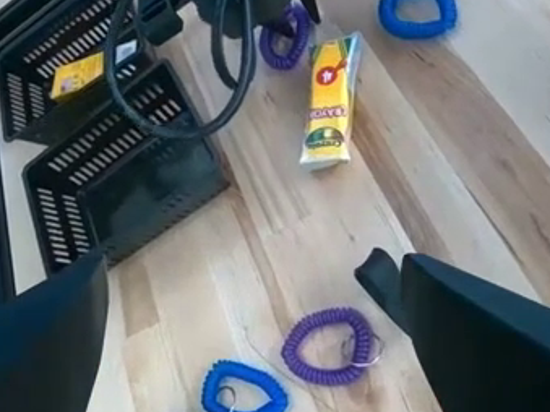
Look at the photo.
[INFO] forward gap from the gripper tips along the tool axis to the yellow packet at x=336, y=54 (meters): 0.280
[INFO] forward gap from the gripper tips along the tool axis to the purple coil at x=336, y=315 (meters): 0.177
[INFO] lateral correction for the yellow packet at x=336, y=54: right
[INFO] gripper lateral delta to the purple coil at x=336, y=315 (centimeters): right by 6.4
